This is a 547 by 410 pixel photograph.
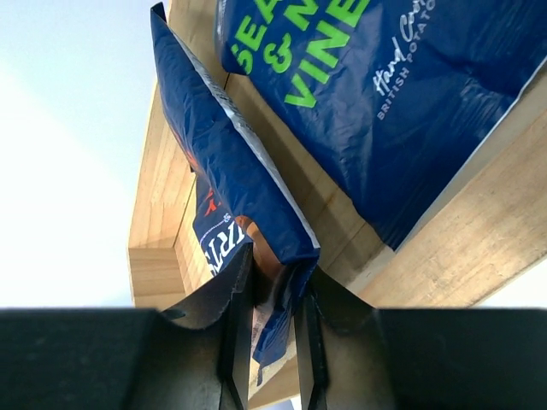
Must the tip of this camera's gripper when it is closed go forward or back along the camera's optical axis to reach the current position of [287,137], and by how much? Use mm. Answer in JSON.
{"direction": "forward", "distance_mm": 38}

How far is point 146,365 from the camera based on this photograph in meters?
0.04

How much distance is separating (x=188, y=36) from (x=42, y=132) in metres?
0.27

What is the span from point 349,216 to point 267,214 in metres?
0.05

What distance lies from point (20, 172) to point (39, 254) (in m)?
0.17

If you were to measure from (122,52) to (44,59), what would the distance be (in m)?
0.07

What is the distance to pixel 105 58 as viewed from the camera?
0.35 meters

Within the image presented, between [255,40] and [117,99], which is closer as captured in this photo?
[255,40]

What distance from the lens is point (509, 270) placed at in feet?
0.93

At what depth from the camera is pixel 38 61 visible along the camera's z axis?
13.17 inches

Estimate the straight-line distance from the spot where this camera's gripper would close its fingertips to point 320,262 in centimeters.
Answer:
2.9

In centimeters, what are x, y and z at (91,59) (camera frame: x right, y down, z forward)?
(-19.6, -15.8, 35.0)

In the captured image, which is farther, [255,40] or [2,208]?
[2,208]

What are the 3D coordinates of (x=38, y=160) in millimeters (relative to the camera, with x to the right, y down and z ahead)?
(-293, -60, 408)

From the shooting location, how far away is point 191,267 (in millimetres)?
334

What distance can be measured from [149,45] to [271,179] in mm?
322

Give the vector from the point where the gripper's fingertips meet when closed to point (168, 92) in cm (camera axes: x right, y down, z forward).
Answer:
(-5.3, -7.8, 2.0)

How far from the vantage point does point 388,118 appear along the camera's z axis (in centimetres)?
11.0

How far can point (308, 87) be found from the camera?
0.408ft

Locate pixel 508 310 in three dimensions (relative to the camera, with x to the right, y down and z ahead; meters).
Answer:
(0.024, 0.010, 0.034)

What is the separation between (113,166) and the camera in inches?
17.81

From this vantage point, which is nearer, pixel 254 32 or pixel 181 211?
pixel 254 32

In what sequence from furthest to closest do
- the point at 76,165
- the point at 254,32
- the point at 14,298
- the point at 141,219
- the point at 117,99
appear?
the point at 14,298, the point at 76,165, the point at 117,99, the point at 141,219, the point at 254,32

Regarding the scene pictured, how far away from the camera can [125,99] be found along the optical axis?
1.288 feet

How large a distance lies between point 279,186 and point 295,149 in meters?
0.07

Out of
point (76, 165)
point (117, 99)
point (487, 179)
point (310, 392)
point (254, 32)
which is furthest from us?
point (76, 165)

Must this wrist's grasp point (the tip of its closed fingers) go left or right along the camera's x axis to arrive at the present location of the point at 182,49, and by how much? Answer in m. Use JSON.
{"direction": "left", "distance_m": 0.046}
